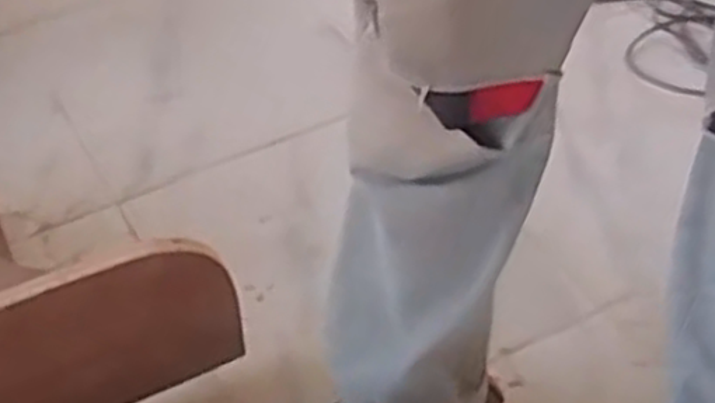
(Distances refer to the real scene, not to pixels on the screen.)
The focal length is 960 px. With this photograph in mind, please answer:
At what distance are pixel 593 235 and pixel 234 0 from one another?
602 millimetres

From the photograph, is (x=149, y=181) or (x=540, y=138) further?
(x=149, y=181)

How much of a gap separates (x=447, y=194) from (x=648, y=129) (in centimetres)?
58.9

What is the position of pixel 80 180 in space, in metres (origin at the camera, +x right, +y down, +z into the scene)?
(-0.348, -0.027, 1.180)

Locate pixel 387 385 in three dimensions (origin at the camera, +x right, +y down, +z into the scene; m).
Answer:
(0.024, 0.150, 0.783)

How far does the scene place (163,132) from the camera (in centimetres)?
122.8

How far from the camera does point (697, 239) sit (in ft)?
2.437

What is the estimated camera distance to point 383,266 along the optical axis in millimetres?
809

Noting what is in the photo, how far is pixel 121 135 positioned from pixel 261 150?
19.1 cm

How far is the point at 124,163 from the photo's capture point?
3.911 ft

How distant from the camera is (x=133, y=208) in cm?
114.6

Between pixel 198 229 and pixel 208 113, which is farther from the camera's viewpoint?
pixel 208 113

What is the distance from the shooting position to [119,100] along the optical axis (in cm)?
127.1

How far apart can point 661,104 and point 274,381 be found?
0.663 metres

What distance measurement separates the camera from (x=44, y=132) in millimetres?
1247

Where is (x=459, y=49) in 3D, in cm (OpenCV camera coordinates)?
(6.7, -10.1, 64.8)

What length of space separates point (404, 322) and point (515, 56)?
0.797 ft

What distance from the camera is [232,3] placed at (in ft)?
4.546

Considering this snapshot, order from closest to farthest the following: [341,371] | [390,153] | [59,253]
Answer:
[390,153]
[341,371]
[59,253]

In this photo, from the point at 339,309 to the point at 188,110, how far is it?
528 mm

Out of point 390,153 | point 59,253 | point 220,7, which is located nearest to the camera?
point 390,153

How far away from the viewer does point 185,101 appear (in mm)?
1266

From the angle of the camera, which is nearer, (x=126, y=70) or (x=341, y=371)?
(x=341, y=371)
